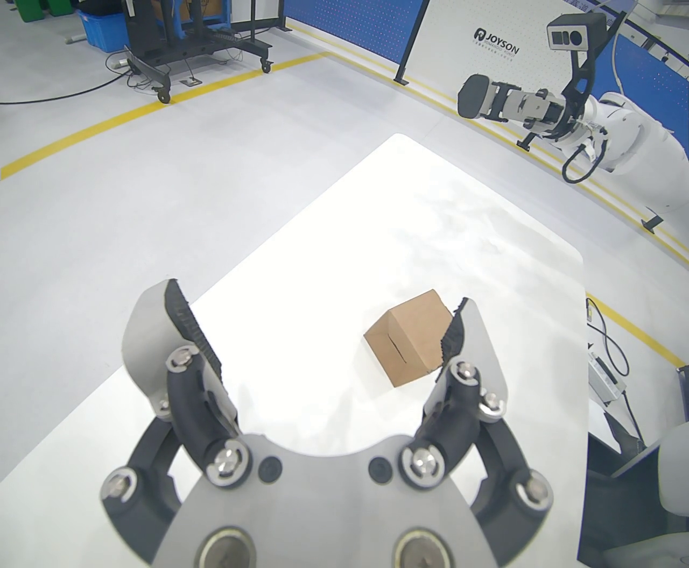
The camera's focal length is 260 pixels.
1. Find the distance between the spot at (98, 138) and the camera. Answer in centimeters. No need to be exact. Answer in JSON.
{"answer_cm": 129}
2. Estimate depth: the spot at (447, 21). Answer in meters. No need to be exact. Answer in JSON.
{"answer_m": 2.09}
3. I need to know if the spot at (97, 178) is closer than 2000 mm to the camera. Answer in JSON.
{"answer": true}
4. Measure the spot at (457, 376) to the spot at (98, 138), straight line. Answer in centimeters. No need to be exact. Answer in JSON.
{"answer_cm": 195}
